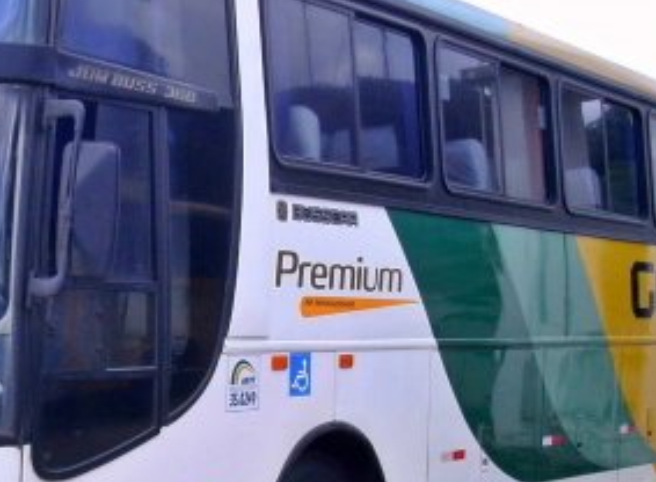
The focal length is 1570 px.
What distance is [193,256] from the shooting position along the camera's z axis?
22.7 ft

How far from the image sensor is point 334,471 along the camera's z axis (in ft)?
26.5

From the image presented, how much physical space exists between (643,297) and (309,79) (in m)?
4.71

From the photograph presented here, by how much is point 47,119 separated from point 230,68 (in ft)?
4.72

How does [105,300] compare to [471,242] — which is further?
[471,242]

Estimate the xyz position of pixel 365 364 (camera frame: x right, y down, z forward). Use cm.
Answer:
(19, 64, 820)

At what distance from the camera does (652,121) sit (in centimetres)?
1234

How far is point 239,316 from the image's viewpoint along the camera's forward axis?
7167mm

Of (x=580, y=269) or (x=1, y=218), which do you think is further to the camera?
(x=580, y=269)

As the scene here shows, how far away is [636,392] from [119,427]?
6.16 metres

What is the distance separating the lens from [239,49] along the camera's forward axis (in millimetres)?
7339

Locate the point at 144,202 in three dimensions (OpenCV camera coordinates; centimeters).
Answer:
(-78, -16, 669)

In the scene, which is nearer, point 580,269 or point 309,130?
point 309,130

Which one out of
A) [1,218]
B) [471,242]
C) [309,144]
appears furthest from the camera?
[471,242]

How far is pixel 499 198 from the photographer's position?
9714mm

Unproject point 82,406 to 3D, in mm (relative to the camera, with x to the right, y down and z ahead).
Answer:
(-976, 660, 6193)

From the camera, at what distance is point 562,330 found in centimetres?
1050

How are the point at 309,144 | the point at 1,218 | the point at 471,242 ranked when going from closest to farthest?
the point at 1,218 → the point at 309,144 → the point at 471,242

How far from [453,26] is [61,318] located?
13.4ft

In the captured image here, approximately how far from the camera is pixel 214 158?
7.11 metres

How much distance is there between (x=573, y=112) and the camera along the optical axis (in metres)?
10.9

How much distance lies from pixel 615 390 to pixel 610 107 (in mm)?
2040

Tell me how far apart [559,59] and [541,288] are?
5.44 ft
